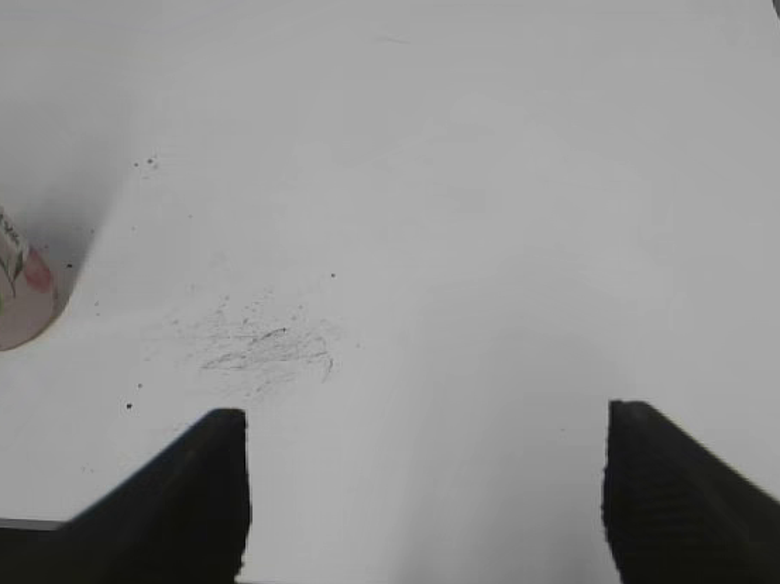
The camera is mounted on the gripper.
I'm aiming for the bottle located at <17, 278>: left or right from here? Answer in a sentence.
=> Relative to the end effector, the bottle located at <17, 278> falls on the left.
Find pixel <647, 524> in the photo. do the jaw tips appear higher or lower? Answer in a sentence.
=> In the photo, the jaw tips appear higher than pixel <647, 524>.
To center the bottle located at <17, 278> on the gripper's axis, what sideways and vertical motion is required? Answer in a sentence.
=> To center the bottle located at <17, 278> on the tool axis, the gripper moves 21.3 centimetres left and 6.3 centimetres down.
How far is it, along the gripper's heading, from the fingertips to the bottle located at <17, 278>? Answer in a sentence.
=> The axial distance from the jaws to the bottle located at <17, 278> is 24.9 centimetres.
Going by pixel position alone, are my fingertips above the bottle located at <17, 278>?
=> No.
